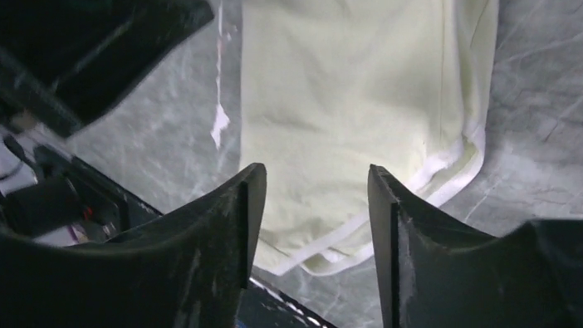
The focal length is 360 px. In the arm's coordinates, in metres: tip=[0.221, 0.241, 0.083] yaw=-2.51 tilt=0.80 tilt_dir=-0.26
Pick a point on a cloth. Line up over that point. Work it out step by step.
Cloth: pixel (372, 0)
Where the gripper would land: (388, 131)
Offset right in the image ≈ -0.012 m
Offset up in the image ≈ 0.071 m
Image right, in the arm's axes = (cos(yaw), sin(yaw)) = (cos(-2.51), sin(-2.51)) = (-0.807, -0.590)
Image up, in the arm's axes = (-sin(yaw), cos(yaw)) = (0.590, -0.807)
Move = offset right × image right + offset up × image up = -0.012 × (-0.807, -0.590) + 0.071 × (0.590, -0.807) = (0.052, -0.050) m
New position = tip + move = (0.221, 0.241) + (0.052, -0.050) = (0.273, 0.191) m
Length of the move = √(0.052² + (-0.050)²) = 0.072 m
Lined up before moving (within 0.02 m)? 0.072 ≥ 0.02, so no
